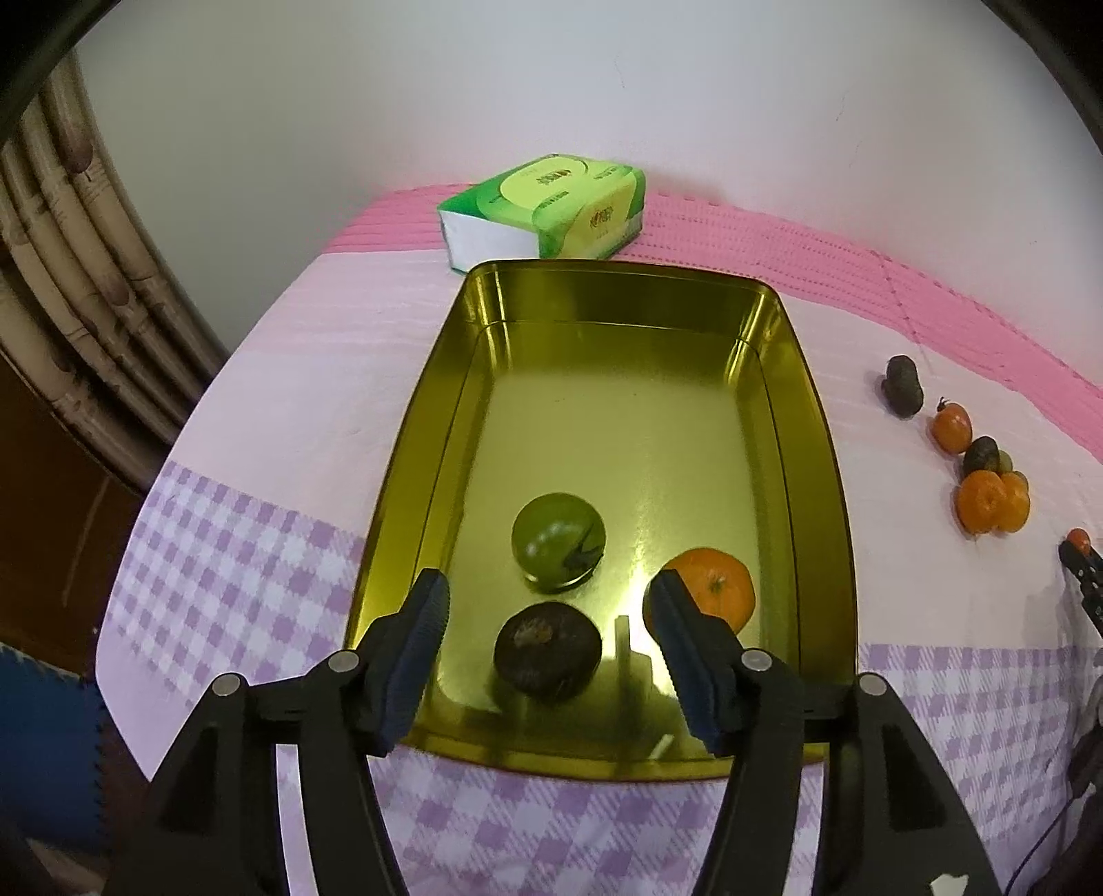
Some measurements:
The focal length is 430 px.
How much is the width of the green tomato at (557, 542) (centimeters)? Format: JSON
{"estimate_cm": 3.7}
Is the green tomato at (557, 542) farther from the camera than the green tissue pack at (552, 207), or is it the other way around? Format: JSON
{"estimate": "green tissue pack"}
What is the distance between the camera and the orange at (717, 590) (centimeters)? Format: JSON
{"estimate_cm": 14.1}
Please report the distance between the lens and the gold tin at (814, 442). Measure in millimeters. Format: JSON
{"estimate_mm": 162}
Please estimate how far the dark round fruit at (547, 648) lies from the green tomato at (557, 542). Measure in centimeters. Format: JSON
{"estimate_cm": 4.0}
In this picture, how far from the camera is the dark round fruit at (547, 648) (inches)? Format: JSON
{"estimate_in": 5.5}
